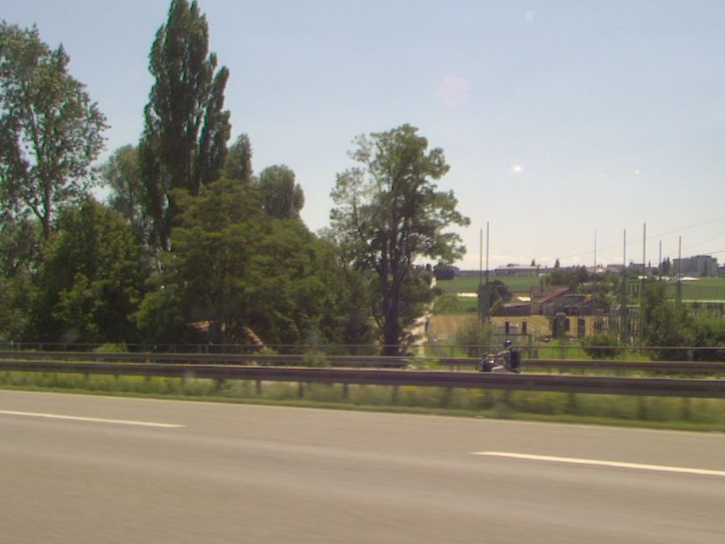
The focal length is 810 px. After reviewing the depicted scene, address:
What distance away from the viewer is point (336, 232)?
58.8 metres

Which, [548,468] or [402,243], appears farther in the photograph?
[402,243]

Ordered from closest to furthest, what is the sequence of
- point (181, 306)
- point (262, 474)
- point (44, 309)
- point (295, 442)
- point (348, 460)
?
point (262, 474), point (348, 460), point (295, 442), point (181, 306), point (44, 309)

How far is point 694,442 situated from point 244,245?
141ft

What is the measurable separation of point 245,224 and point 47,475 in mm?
41588

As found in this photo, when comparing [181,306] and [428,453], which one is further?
[181,306]

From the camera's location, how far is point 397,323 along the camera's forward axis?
54.8m

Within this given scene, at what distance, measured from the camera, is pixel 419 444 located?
37.4 ft

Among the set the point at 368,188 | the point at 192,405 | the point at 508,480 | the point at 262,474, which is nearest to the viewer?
the point at 508,480

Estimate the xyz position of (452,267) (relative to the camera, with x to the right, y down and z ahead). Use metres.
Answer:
(6.22, -0.32, 55.12)

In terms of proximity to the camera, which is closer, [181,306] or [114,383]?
[114,383]

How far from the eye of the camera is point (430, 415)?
602 inches

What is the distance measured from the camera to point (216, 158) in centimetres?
7395

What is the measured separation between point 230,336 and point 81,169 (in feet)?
110

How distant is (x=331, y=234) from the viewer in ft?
196

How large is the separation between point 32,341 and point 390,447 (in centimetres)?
5604

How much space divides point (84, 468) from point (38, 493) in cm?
140

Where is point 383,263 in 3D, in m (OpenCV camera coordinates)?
(1.50, -0.49, 55.73)

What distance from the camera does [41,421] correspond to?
14959 mm

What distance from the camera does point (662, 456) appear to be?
9.94 metres

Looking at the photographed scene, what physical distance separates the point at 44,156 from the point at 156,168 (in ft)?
33.0

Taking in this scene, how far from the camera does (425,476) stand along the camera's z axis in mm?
8594

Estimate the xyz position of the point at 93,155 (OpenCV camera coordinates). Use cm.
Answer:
(-2345, -974, 7443)
